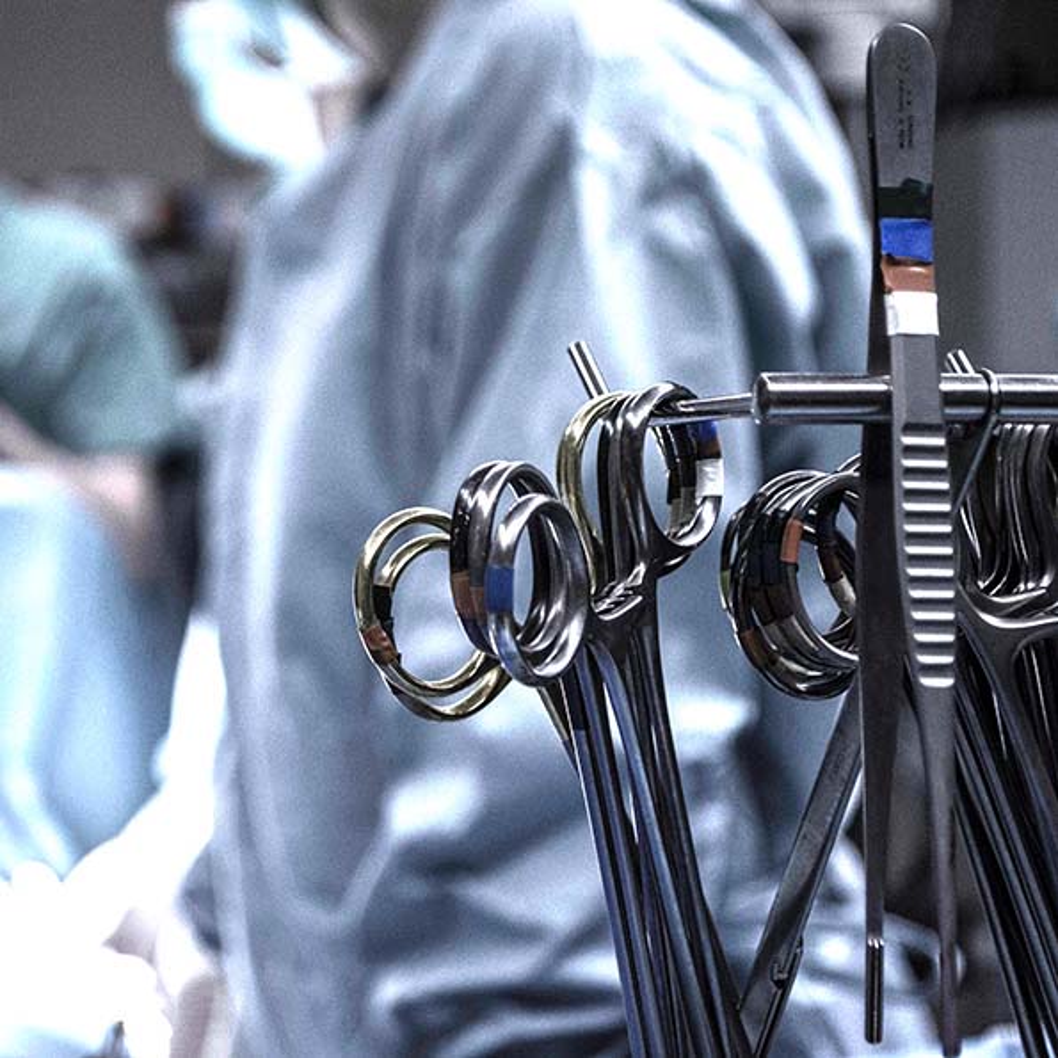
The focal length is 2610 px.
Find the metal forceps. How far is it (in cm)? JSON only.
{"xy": [907, 502], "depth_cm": 48.9}
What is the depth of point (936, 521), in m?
0.487
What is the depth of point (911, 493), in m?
0.490
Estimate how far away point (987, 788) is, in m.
0.538
